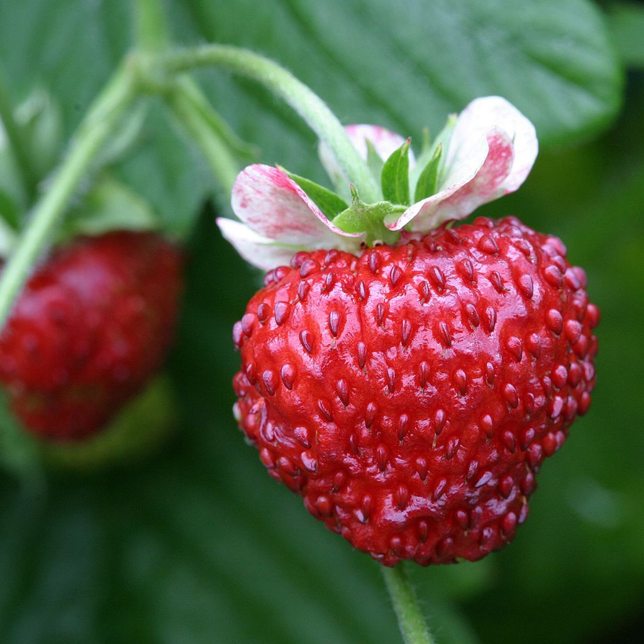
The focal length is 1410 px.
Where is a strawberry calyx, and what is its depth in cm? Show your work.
Pixel: (390, 158)
Endpoints: (224, 235), (536, 139)
Apparent size = sqrt((536 - 224)^2 + (235 - 139)^2) = 326 px
Physical size ≈ 1.8 cm
Distance from the camera = focal length * physical size / apparent size = 1410 * 1.8 / 326 = 7.8 cm
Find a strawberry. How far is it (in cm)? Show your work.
Pixel: (410, 341)
Endpoints: (398, 135), (421, 563)
Apparent size = sqrt((421 - 398)^2 + (563 - 135)^2) = 429 px
Physical size ≈ 2.4 cm
Distance from the camera = focal length * physical size / apparent size = 1410 * 2.4 / 429 = 7.9 cm
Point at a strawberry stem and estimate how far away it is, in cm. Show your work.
Pixel: (288, 95)
Endpoints: (176, 50), (378, 189)
Apparent size = sqrt((378 - 176)^2 + (189 - 50)^2) = 245 px
Physical size ≈ 1.4 cm
Distance from the camera = focal length * physical size / apparent size = 1410 * 1.4 / 245 = 8.1 cm
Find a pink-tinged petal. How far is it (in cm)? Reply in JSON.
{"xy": [282, 209], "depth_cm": 7.9}
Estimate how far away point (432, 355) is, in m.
0.076
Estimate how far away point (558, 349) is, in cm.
7.8
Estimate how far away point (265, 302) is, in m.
0.079
